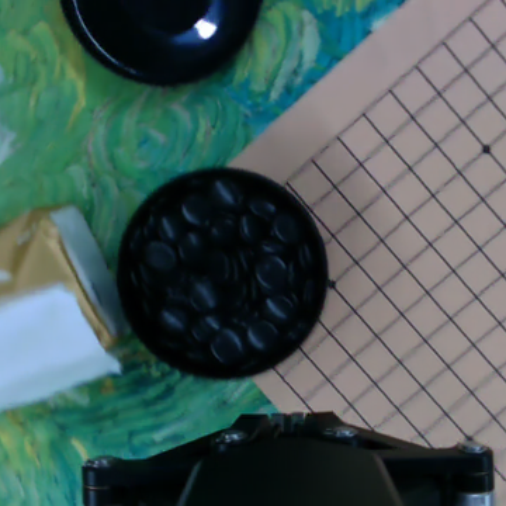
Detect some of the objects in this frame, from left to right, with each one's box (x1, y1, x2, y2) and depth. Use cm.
black bowl: [62, 0, 261, 86], 41.4 cm
black bowl: [118, 169, 329, 378], 39.5 cm

